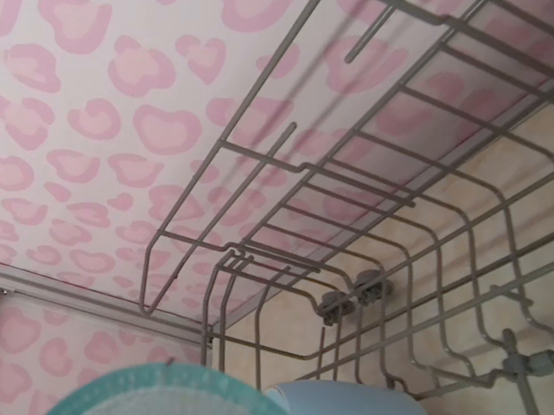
Question: What is the distance between the camera and the point at (89, 33) in cm?
Answer: 38.6 cm.

Question: What depth would a depth sensor at the camera report for the point at (172, 367) in cm?
Answer: 7.8 cm.

Question: How far away does the point at (142, 60) sit from the point where this was shot in cm?
Answer: 41.2 cm.

Question: How much distance separates the camera from the point at (301, 129) in cm?
Answer: 48.6 cm.

Question: Report the point-to-point distance between the point at (172, 367) and the point at (142, 60). In cm, please.
Answer: 38.2 cm.

Question: Estimate the distance from the camera to the point at (34, 53). In cm, please.
Answer: 39.4 cm.

